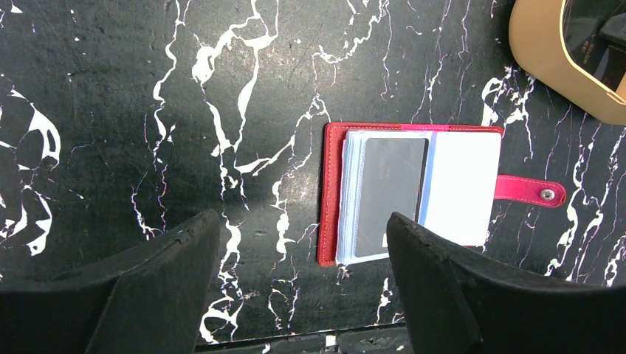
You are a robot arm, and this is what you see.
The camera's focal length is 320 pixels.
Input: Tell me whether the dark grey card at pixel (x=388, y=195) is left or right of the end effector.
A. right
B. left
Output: A. right
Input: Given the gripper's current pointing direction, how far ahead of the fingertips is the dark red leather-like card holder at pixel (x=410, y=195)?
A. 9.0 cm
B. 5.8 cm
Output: B. 5.8 cm
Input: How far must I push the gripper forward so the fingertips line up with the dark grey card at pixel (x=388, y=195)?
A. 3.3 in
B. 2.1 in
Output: B. 2.1 in
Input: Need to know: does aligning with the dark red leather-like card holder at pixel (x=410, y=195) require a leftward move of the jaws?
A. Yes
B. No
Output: B. No
